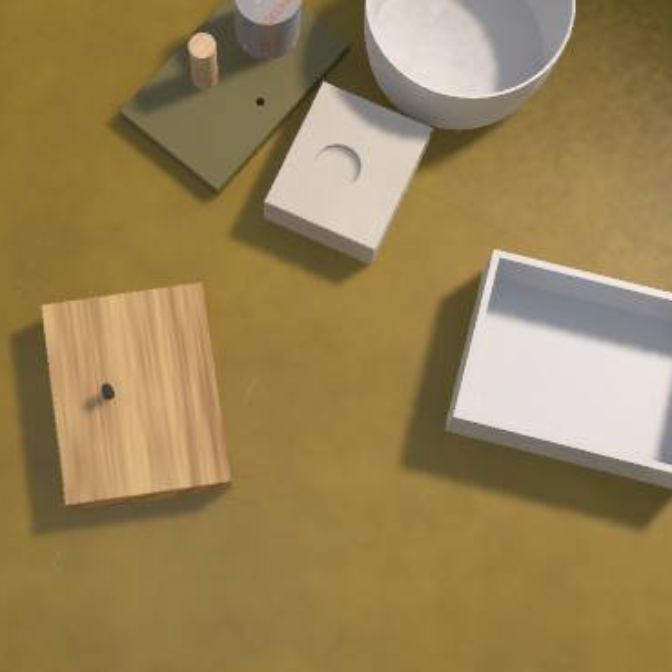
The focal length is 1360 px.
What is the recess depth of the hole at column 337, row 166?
4 millimeters.
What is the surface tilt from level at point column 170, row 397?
0 deg.
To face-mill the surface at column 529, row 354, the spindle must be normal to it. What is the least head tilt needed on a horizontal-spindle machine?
90 deg.
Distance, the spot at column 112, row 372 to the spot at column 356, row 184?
162 millimeters.
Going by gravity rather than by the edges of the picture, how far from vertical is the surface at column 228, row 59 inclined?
90 deg.
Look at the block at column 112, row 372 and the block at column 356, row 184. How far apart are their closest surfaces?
54 millimeters.
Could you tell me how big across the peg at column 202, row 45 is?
14 millimeters.
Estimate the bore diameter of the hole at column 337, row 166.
25 millimeters.
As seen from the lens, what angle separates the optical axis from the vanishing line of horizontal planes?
74 deg.
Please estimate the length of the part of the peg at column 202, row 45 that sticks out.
37 millimeters.
